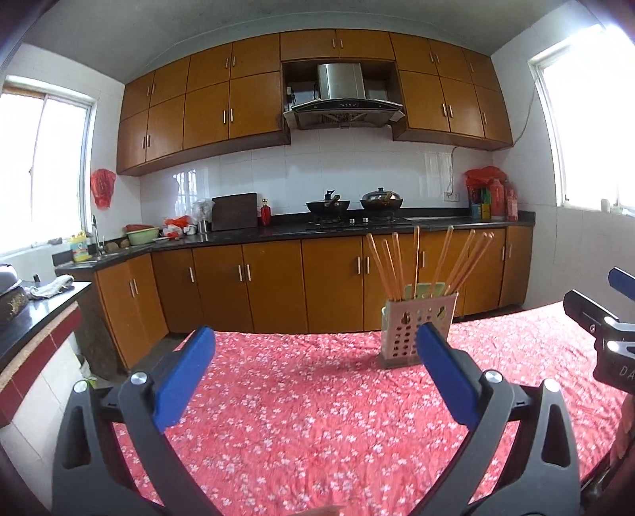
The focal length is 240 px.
Is the spot at (184, 106) farther from the camera than the spot at (158, 212)?
(a) Yes
(b) No
Answer:
(b)
Need depth of the spot at (318, 102) from the camera.
(a) 139 centimetres
(b) 85 centimetres
Answer:
(a)
I'd like the distance from the camera to the spot at (406, 228).
(a) 85 centimetres
(b) 145 centimetres
(c) 50 centimetres
Answer:
(b)
